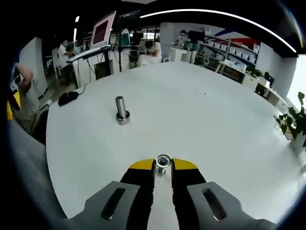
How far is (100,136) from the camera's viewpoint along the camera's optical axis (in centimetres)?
19.8

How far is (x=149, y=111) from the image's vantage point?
0.910 feet

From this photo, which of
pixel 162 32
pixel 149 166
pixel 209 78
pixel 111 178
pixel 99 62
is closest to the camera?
pixel 149 166

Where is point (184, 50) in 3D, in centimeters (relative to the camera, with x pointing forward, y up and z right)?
(320.2, 239.7, 92.9)

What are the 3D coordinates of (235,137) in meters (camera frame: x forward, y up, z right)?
(0.217, -0.066, 0.210)

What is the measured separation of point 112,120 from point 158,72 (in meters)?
0.42

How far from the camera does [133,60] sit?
2.45 metres

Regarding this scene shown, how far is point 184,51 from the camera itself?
10.518 feet

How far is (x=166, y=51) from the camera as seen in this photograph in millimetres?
2333

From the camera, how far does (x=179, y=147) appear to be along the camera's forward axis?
0.649 feet

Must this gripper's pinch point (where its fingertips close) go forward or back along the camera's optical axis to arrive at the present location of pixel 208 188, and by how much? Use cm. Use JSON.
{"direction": "back", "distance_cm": 8.0}

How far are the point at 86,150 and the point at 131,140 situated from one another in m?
0.11

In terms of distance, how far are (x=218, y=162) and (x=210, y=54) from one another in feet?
18.20

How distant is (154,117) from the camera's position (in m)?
0.26

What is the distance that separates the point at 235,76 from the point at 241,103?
14.185 ft

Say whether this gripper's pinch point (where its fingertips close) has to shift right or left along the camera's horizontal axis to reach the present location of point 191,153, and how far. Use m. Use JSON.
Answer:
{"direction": "right", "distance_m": 0.051}

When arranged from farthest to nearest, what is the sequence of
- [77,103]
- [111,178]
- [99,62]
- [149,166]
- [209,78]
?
[99,62], [209,78], [77,103], [111,178], [149,166]

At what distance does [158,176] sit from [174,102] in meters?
0.23

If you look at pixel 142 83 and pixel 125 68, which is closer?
pixel 142 83

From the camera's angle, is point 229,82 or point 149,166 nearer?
point 149,166

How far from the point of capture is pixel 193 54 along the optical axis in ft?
11.04

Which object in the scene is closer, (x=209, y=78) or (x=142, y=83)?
(x=142, y=83)

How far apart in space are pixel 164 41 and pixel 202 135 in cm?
640.5

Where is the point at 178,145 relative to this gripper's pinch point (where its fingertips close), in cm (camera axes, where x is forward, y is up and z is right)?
(7.4, -0.9, 2.7)

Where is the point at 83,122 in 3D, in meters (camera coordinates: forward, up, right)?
(0.223, -0.025, -0.214)

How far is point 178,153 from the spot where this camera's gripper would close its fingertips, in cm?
6.7

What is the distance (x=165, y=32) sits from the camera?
4554 mm
